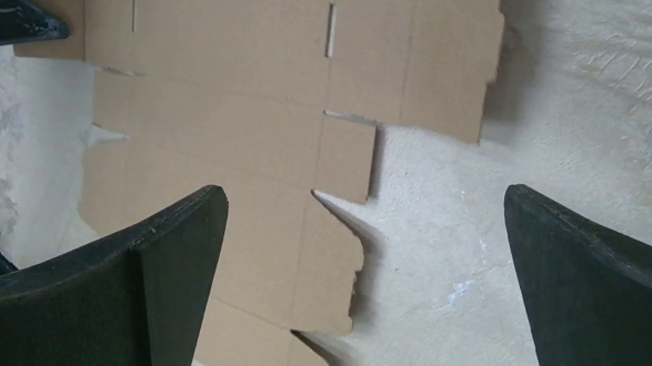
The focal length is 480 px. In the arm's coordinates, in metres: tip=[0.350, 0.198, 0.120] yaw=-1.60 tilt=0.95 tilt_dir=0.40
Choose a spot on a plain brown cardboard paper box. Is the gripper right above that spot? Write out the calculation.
Plain brown cardboard paper box: pixel (257, 28)
Going straight down, the gripper lands at: (473, 161)
Offset right in the picture ≈ -0.137 m
Offset up in the picture ≈ 0.078 m
Picture right, in the arm's axes = (cos(yaw), sin(yaw)) = (cos(-1.60), sin(-1.60)) = (-0.029, -1.000)
Picture up, in the arm's axes = (-sin(yaw), cos(yaw)) = (1.000, -0.029)
Move = offset right * picture right + offset up * picture up = -0.137 * (-0.029, -1.000) + 0.078 * (1.000, -0.029) = (0.082, 0.135) m
Target = tip + move = (0.350, 0.198) + (0.082, 0.135) = (0.432, 0.333) m
Length of the move = sqrt(0.082^2 + 0.135^2) = 0.158 m
Lined up (within 0.02 m)? 0.158 >= 0.02, so no
